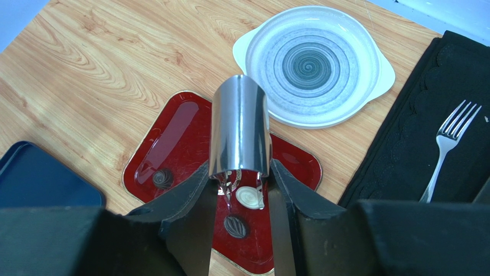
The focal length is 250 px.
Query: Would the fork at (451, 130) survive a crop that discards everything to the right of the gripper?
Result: no
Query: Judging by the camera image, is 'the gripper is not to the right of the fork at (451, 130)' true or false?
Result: true
